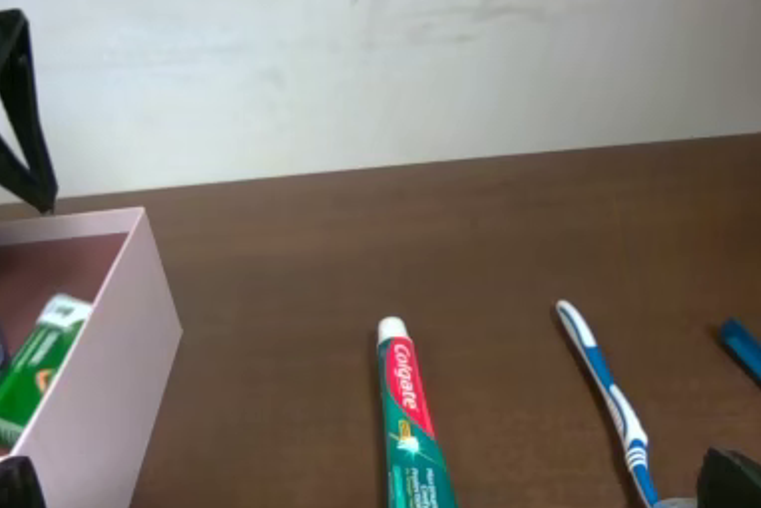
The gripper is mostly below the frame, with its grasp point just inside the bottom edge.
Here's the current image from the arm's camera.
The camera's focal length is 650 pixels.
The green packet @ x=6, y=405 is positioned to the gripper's left.
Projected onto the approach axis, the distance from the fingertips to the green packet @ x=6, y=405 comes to 7 inches.
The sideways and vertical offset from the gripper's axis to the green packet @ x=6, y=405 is 7 inches to the left and 5 inches down.
